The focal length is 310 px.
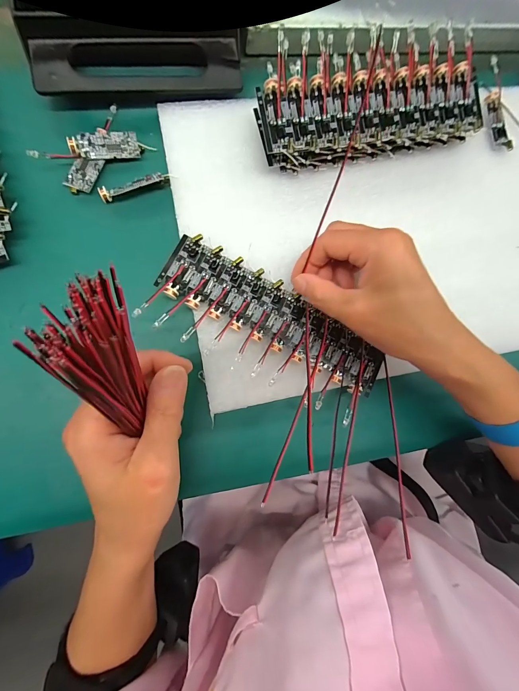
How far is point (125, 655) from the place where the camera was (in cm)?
19.0

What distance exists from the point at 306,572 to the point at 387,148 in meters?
0.29

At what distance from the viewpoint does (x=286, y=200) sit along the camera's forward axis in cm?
22.5

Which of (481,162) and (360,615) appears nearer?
(360,615)

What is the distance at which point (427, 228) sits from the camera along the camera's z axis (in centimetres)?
24.3

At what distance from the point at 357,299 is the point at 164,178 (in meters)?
0.15

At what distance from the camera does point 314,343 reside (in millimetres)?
217

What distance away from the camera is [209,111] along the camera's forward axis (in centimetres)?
22.1

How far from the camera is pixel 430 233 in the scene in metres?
0.24

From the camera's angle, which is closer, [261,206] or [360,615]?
[360,615]

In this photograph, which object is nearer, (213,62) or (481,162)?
(213,62)

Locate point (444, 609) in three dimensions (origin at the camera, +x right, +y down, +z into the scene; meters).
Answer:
(0.100, 0.142, 0.167)

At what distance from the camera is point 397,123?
0.22m

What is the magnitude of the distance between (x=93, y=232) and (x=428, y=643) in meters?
0.31

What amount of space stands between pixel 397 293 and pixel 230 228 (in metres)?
0.12

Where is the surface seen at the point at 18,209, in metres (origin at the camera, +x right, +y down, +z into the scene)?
(-0.151, -0.085, 0.194)

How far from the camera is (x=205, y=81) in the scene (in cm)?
21.9

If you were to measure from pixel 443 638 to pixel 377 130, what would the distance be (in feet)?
0.99

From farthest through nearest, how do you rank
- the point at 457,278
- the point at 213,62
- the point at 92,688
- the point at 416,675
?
the point at 457,278 → the point at 213,62 → the point at 92,688 → the point at 416,675

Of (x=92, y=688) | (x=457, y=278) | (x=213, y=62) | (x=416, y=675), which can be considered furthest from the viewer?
(x=457, y=278)

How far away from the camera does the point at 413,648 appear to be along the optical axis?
0.16 metres

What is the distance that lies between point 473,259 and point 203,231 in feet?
0.70

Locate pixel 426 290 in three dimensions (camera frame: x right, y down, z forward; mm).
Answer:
(87, -28, 161)
